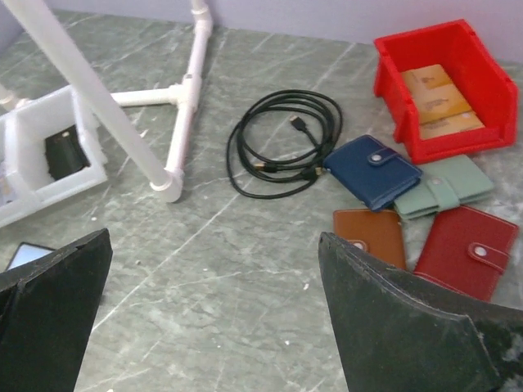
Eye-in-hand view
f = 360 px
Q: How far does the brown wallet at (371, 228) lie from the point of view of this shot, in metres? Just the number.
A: 0.421
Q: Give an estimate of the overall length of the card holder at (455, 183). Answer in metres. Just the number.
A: 0.098
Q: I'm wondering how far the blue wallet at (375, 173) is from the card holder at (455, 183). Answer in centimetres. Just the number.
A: 8.9
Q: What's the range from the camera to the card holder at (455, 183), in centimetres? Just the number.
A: 41.3
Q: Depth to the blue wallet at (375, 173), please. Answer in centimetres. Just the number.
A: 43.7
